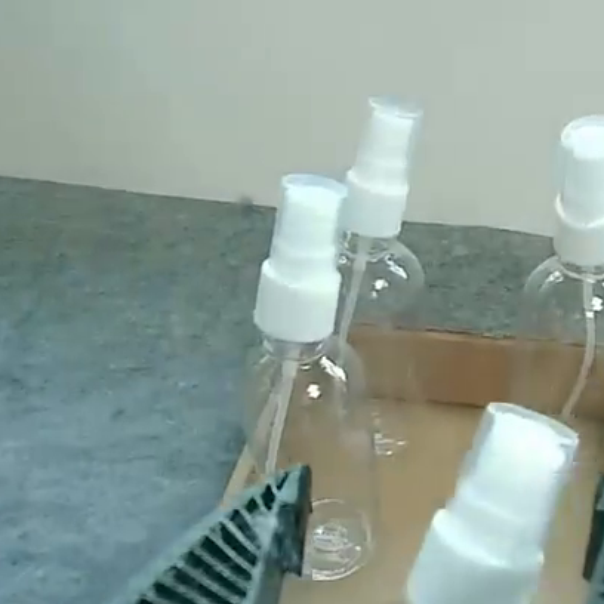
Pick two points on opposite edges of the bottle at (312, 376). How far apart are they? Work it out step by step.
True span: about 3.7 cm
Endpoints: (248, 384), (361, 371)
Span in the image = sqrt((361 - 248)^2 + (384 - 371)^2) = 114 px
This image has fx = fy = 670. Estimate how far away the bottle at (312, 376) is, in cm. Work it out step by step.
Distance from the camera = focal length * true span / span in the image = 670 * 3.7 / 114 = 21.7 cm
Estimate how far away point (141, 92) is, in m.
0.443
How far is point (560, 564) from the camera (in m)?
0.248
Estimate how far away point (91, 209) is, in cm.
47.2
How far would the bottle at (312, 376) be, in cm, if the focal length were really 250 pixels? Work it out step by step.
Distance from the camera = focal length * true span / span in the image = 250 * 3.7 / 114 = 8.1 cm
